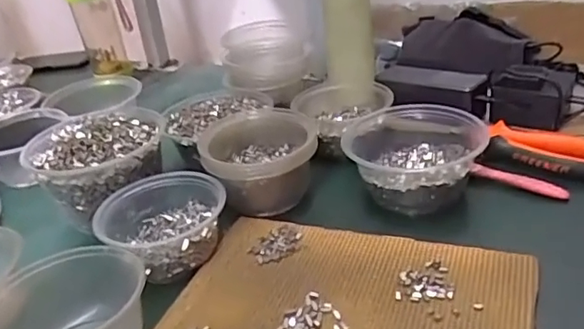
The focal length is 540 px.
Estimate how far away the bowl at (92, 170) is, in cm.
57.7
